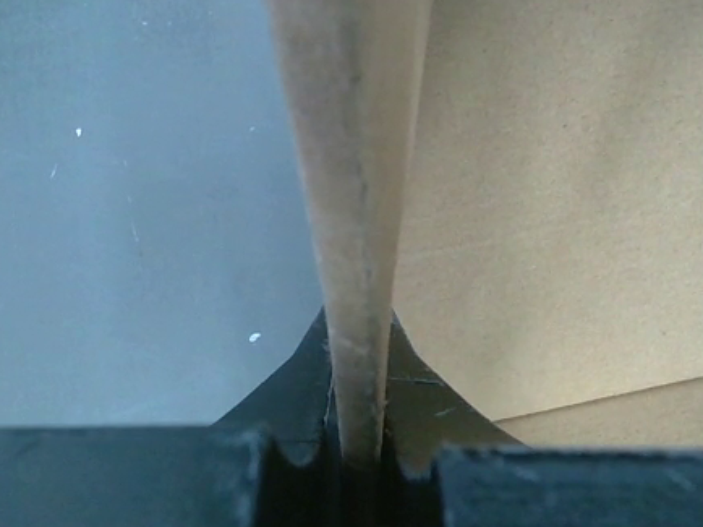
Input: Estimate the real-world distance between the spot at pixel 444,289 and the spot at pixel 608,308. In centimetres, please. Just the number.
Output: 5.2
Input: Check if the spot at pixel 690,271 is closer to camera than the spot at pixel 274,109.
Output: Yes
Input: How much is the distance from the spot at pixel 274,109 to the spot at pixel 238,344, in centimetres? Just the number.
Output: 8.9
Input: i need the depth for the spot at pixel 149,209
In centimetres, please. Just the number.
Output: 23.2
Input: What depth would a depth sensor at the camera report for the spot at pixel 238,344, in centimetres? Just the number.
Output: 21.9
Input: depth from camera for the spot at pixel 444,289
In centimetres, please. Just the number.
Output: 19.6
